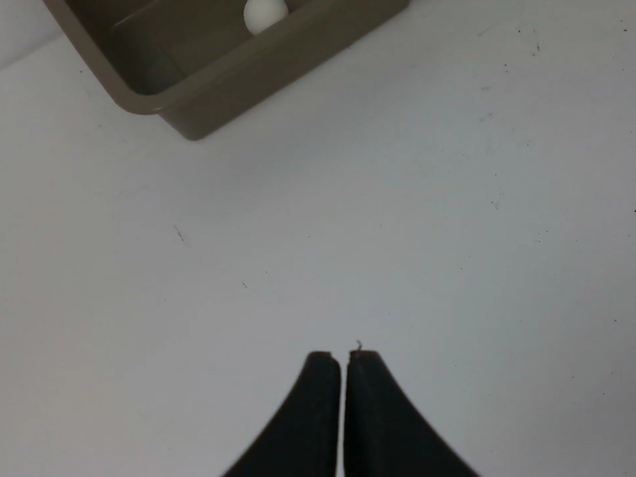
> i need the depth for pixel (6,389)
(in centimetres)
About 43.2 cm.
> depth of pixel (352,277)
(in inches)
That's 17.4 in.
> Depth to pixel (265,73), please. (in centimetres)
Depth: 47.5 cm.
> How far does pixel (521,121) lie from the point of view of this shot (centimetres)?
It's roughly 48.5 cm from the lens.
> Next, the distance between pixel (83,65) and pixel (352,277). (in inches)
About 12.9 in apart.
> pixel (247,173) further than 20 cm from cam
Yes
